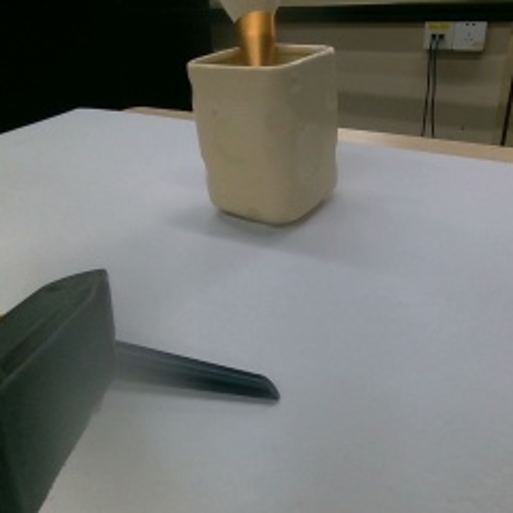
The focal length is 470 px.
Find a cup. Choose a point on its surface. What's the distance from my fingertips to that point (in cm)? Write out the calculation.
Where the fingertips would meet: pixel (326, 282), depth ≈ 11.2 cm
Cup: pixel (266, 105), depth ≈ 27.9 cm
Forward = object depth - fingertip depth = 27.9 - 11.2 = 16.7 cm
Right of the fingertips ≈ -2.3 cm
Down from the fingertips ≈ -9.6 cm
Straight-line distance = √(forward² + right² + down²) = √(16.7² + (-2.3)² + (-9.6)²) = 19.4 cm
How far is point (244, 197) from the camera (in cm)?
32.5
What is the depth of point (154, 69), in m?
1.428
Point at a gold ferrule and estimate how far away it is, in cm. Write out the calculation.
Pixel: (255, 24)
Edges: (240, 38), (274, 38)
Apparent size = 274 - 240 = 34 px
Actual size ≈ 2.4 cm
Depth = focal length · actual size / apparent size = 470 · 2.4 / 34 = 33.2 cm
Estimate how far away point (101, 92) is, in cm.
140.5
